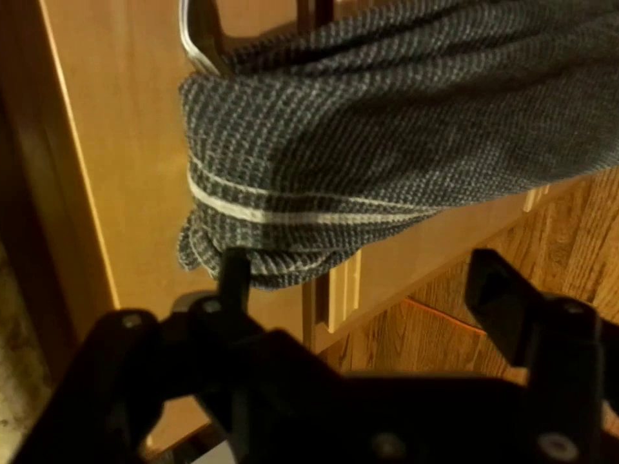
What distance separates the soft-looking dark-grey striped towel near column 347, row 141 from the camera?
A) 8.7 centimetres
B) 39.9 centimetres
C) 85.7 centimetres
D) 18.6 centimetres
Answer: D
Can you tell how far the shallow honey-coloured wood drawer near column 135, row 167 is from the camera?
A) 18.2 centimetres
B) 10.8 centimetres
Answer: A
From where the camera stands, is point column 385, row 318 or point column 118, row 182 closer?
A) point column 385, row 318
B) point column 118, row 182
Answer: B
Looking at this photo, what's the depth of point column 26, row 192?
A) 24.5 centimetres
B) 16.3 centimetres
Answer: B
